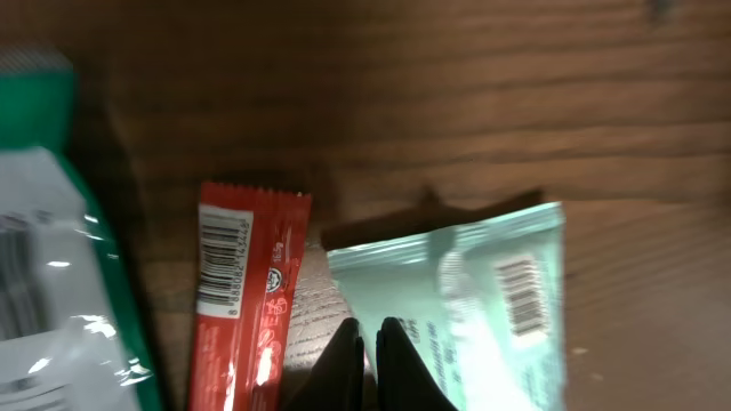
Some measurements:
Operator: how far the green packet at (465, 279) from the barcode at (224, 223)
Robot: About 7.7 cm
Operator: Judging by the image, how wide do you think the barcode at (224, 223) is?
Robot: About 1.3 cm
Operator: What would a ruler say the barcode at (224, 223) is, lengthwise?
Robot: About 3.2 cm
